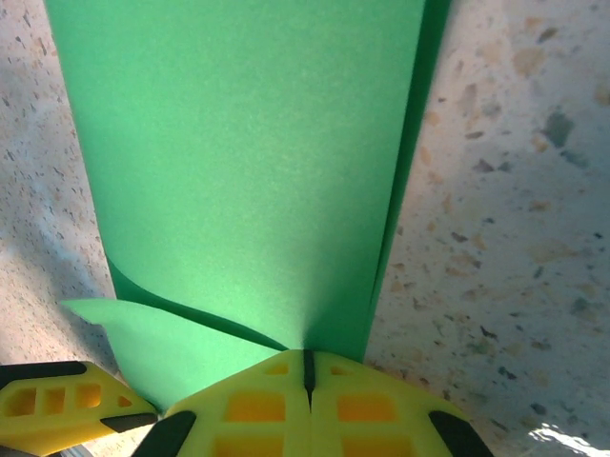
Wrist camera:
Any idea how far pixel (x=186, y=99) is from pixel (x=281, y=208)? (Unit: cm) -> 3.2
Guess how far pixel (x=391, y=51) is from the lens. (Unit: cm) -> 5.5
How far is pixel (x=263, y=120) from pixel (x=391, y=51)? (Unit: cm) -> 2.7
As seen in the photo, which lies farther from the camera: pixel (x=186, y=99) or pixel (x=62, y=150)? -> pixel (x=62, y=150)
Between pixel (x=304, y=125) and pixel (x=62, y=150), how far is it? (Unit: cm) -> 10.3
What is the depth value of pixel (x=340, y=269)? (Unit: cm) -> 7.6
Depth of pixel (x=263, y=120) from the viewer? (Unit: cm) -> 7.2
what is distance of pixel (x=304, y=125) to the camera
(Unit: cm) -> 6.7
